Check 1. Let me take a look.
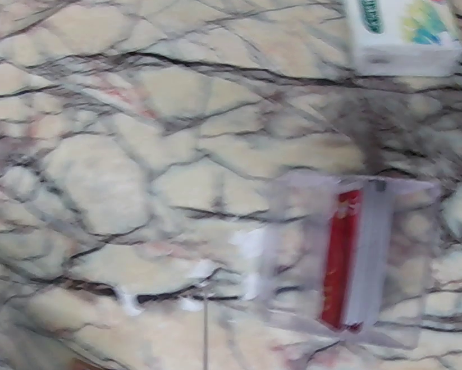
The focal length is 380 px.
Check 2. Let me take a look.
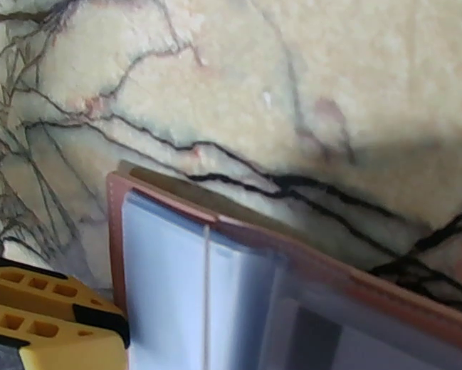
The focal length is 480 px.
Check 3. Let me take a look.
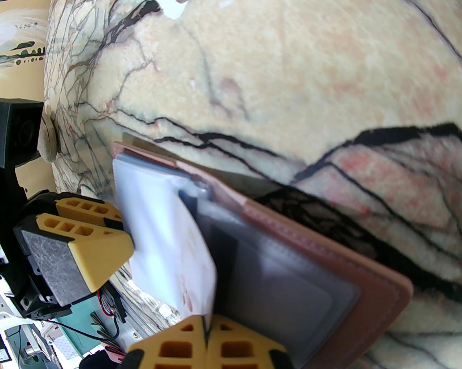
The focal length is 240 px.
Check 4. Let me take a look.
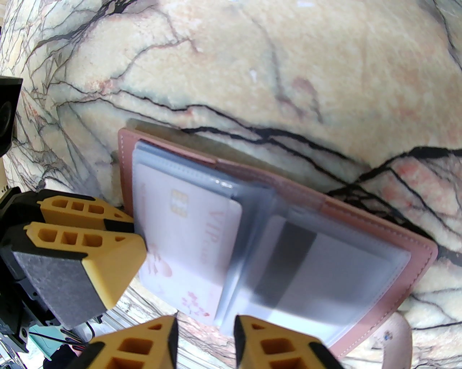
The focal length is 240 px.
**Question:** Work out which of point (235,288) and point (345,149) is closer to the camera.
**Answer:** Point (345,149).

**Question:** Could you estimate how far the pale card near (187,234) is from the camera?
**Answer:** 10.6 cm.

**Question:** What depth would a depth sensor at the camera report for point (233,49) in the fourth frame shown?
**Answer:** 8.1 cm.

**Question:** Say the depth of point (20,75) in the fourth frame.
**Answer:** 19.6 cm.

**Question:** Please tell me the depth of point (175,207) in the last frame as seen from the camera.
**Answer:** 10.4 cm.

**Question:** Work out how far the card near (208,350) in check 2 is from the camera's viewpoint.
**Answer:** 13.4 cm.

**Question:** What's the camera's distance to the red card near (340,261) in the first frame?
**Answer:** 22.1 cm.

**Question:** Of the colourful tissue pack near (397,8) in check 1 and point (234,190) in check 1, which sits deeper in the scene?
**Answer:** Point (234,190) in check 1.

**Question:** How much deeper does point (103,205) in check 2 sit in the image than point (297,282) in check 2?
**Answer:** 7.4 cm.

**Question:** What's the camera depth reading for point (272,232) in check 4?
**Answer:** 8.7 cm.

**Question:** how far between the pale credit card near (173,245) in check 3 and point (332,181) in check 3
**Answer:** 8.3 cm.

